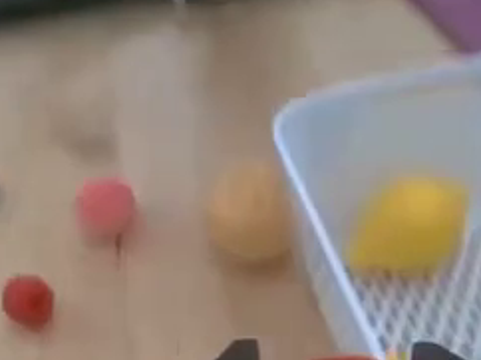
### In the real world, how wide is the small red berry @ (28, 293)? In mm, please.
about 23 millimeters

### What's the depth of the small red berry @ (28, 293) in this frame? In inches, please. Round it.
about 12 inches

